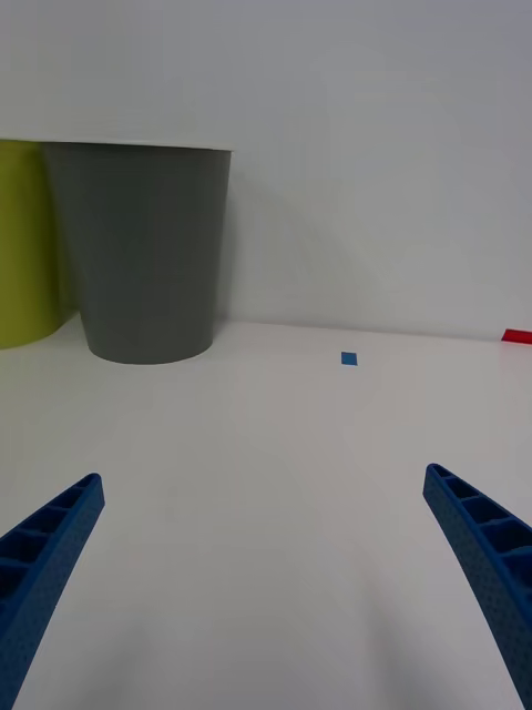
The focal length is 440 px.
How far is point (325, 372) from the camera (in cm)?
50.7
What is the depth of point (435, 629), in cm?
22.4
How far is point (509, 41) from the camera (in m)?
0.47
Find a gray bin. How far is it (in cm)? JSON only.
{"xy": [143, 247], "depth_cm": 43.0}
